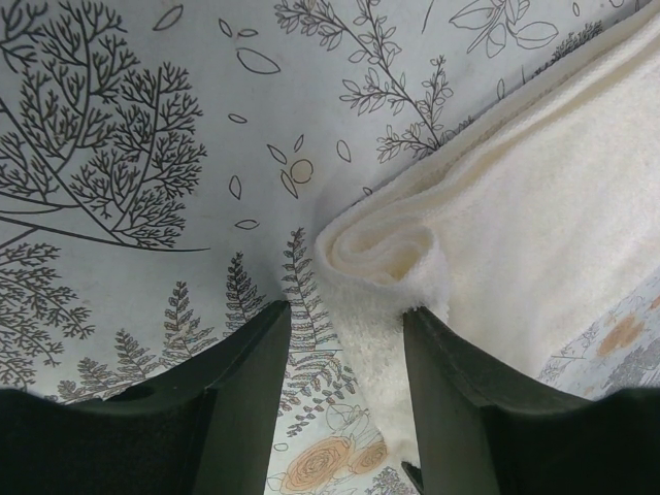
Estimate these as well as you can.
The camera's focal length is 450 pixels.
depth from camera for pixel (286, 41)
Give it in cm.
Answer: 10.6cm
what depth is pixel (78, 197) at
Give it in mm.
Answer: 102mm
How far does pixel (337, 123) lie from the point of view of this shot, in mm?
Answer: 124mm
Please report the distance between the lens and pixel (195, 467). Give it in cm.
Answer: 6.4cm
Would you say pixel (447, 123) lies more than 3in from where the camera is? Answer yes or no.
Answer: yes
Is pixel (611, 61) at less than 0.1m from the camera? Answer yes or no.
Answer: no
